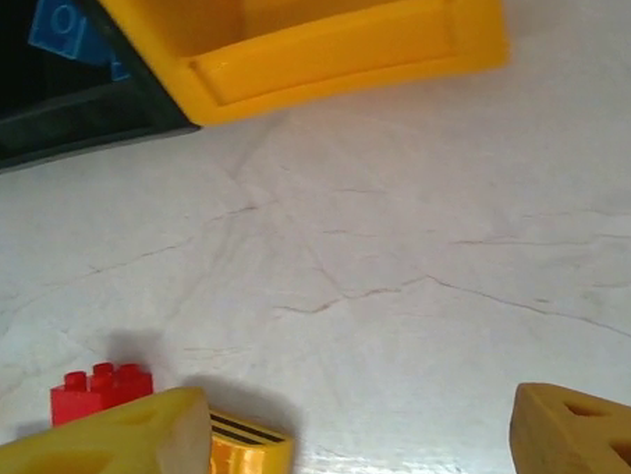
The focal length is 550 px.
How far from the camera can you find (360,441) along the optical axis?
225 millimetres

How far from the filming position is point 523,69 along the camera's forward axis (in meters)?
0.19

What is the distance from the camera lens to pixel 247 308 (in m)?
0.25

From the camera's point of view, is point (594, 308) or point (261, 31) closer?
point (594, 308)

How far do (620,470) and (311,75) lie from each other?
156 mm

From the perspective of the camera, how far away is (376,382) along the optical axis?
0.22 metres

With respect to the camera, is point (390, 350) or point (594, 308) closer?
point (594, 308)

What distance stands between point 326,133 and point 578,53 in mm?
100

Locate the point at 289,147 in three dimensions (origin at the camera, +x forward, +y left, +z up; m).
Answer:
(0.234, 0.011, 0.038)

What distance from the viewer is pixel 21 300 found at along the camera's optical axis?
1.015 ft

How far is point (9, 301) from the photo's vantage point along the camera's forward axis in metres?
0.31

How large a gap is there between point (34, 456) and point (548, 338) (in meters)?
0.17

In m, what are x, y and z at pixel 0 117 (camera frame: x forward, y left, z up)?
(0.242, 0.136, 0.052)

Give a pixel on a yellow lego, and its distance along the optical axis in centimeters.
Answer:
[241, 470], 22.5 centimeters

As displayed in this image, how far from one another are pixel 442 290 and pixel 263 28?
132 mm

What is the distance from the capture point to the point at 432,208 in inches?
8.18

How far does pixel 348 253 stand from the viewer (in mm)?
224

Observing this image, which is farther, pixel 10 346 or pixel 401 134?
pixel 10 346

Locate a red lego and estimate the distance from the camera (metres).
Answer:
[100,392], 0.244 metres
